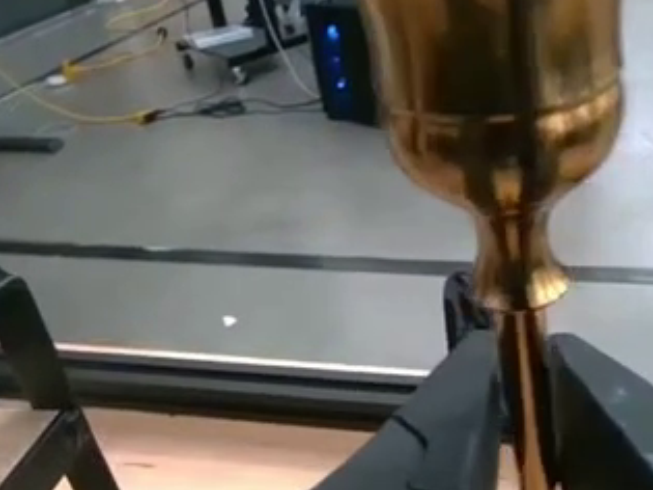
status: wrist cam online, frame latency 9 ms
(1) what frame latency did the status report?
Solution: It reported a frame latency of 9 ms.
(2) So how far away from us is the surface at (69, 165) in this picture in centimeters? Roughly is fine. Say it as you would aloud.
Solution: three hundred one centimetres
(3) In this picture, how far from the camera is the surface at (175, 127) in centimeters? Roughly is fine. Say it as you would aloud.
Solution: three hundred eighteen centimetres
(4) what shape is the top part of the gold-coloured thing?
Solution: It's a rounded cup shape that narrows down to a thin stem.
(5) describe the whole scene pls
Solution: A dark gripper is in the foreground at the edge of a light wood surface with a black frame. Beyond it is a grey floor with a dark line across it, yellow and dark cables, a wheeled base and a black box with blue lights.
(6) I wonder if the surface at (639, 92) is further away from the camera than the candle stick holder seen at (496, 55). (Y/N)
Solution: Y
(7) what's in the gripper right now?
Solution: It's gripping the narrow stem of a shiny metallic object.
